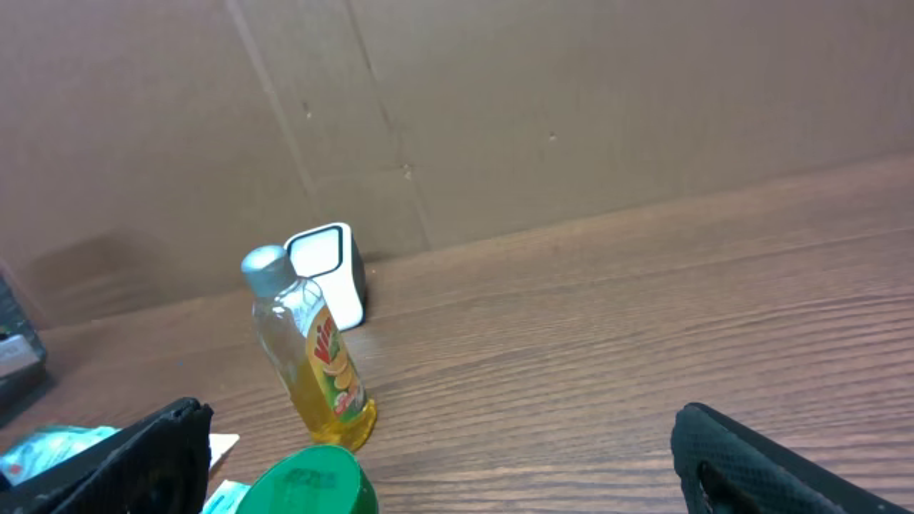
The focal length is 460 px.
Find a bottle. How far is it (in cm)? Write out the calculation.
Pixel: (300, 336)
Opposite edges: (273, 365), (339, 333)
Apparent size = sqrt((339 - 273)**2 + (365 - 333)**2) = 73 px
Physical size ~ 5.0 cm
Depth = focal length * physical size / apparent size = 460 * 5.0 / 73 = 31.5 cm
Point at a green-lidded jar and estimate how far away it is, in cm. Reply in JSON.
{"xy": [316, 484], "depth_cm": 22.6}
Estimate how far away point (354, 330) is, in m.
0.518
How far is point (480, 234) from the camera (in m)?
0.641
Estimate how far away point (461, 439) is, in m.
0.334
